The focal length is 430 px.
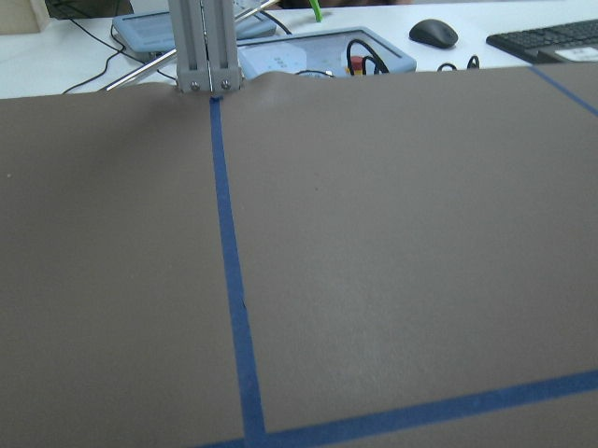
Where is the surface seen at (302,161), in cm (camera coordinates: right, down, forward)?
(0.3, -5.5, 37.3)

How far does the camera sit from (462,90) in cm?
48.6

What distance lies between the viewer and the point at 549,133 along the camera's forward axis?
1.366 ft

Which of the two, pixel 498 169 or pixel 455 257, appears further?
pixel 498 169

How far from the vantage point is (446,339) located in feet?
0.789

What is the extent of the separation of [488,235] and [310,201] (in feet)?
0.426

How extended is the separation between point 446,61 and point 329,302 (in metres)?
0.704

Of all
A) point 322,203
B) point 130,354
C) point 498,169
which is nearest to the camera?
point 130,354

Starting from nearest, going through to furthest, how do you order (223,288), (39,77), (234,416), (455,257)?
(234,416), (223,288), (455,257), (39,77)

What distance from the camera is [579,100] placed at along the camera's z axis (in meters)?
0.471

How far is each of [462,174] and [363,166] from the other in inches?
3.24

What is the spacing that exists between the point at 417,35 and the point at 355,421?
0.854 m

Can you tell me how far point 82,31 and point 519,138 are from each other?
90.9cm

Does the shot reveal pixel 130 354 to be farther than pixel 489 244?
No

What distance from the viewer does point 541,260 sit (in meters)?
0.288

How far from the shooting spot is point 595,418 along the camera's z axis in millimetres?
208

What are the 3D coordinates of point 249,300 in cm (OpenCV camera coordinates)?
(-2.9, 4.5, 26.0)

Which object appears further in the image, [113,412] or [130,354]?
[130,354]

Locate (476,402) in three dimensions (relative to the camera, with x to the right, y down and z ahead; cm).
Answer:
(8.7, 8.7, 21.3)

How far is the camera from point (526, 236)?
30.5 cm

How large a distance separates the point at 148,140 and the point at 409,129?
24.6 cm

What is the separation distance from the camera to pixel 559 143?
0.402 m

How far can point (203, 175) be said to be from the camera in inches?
14.06
